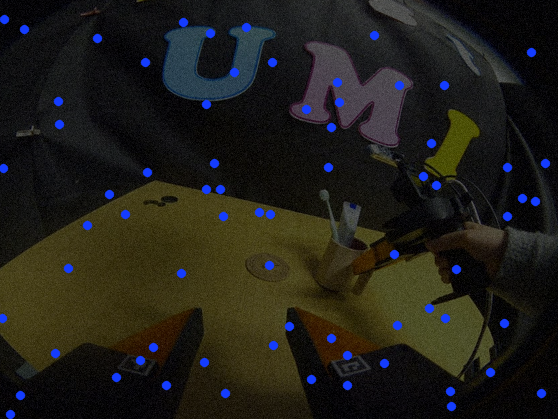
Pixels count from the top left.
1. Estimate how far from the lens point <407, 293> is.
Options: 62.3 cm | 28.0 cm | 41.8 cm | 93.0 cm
41.8 cm
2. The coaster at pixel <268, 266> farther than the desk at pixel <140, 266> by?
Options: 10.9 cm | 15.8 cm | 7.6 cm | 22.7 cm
10.9 cm
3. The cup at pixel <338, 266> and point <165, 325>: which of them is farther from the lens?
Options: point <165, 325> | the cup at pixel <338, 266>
the cup at pixel <338, 266>
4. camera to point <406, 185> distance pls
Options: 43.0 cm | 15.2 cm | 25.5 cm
25.5 cm
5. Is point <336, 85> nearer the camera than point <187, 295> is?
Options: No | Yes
No
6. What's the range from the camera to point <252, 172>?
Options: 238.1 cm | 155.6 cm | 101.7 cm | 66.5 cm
66.5 cm
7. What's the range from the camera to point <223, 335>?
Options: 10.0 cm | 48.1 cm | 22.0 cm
22.0 cm
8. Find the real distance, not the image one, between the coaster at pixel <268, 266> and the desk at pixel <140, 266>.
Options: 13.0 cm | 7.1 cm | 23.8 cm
23.8 cm
